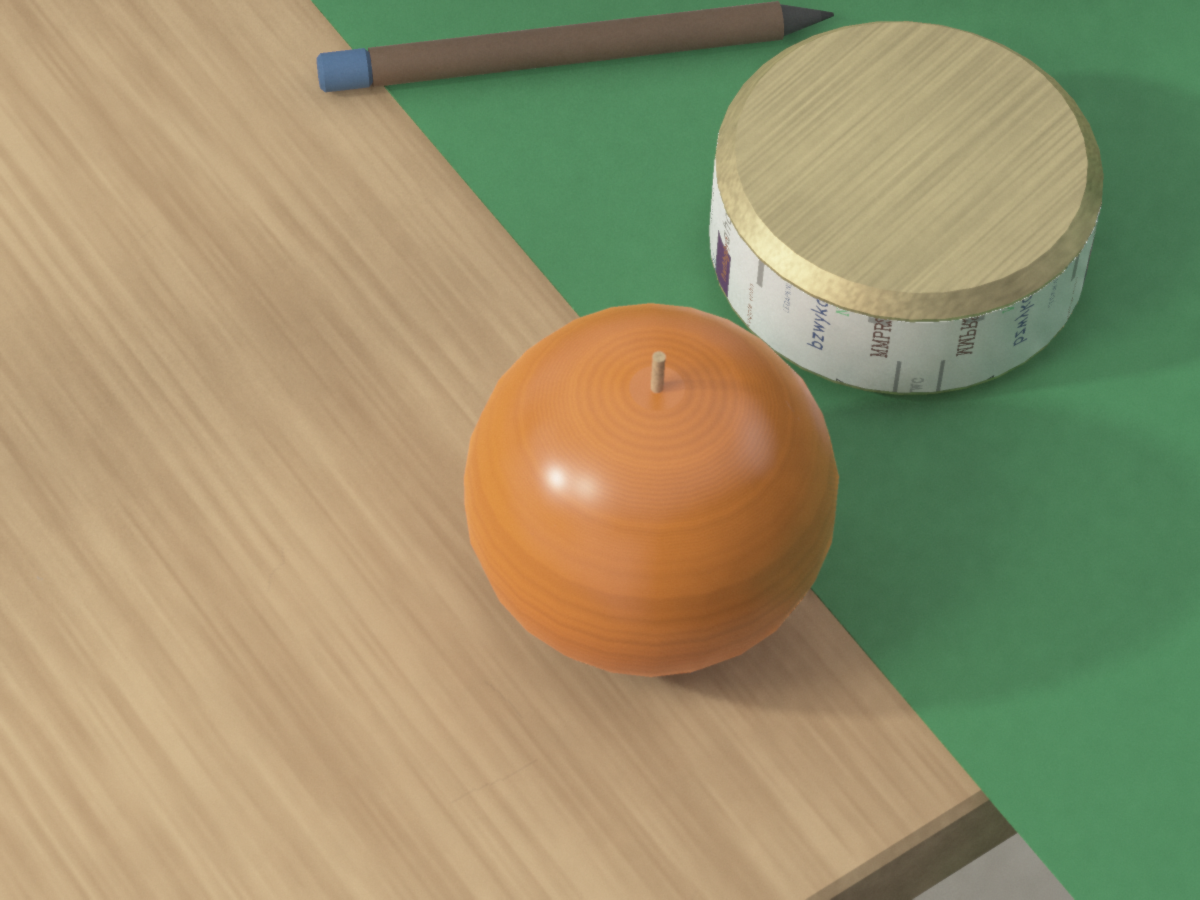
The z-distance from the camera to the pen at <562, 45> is eight hundred twenty-two millimetres.
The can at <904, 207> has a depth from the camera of seven hundred sixty-one millimetres.
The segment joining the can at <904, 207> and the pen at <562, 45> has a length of one hundred five millimetres.
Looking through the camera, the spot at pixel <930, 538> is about seven hundred fifty-four millimetres away.
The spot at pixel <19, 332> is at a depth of seven hundred eighty-one millimetres.
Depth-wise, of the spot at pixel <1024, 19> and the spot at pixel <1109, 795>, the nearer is the spot at pixel <1109, 795>.
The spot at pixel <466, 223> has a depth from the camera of eight hundred two millimetres.
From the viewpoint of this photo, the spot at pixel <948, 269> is seven hundred fifty-one millimetres away.
